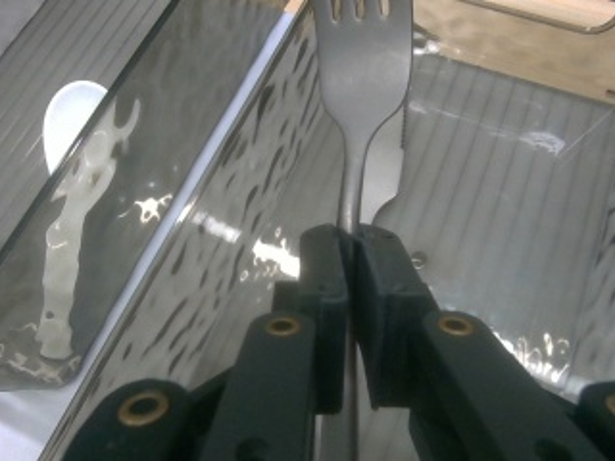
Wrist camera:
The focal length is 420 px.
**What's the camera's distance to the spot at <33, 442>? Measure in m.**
0.182 metres

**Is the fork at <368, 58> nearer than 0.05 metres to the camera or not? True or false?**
False

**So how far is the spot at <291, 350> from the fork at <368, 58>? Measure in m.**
0.060 metres

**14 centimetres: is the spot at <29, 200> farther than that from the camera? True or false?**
True

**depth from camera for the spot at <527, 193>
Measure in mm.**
205 millimetres

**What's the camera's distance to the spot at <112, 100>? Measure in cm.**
14.8 centimetres

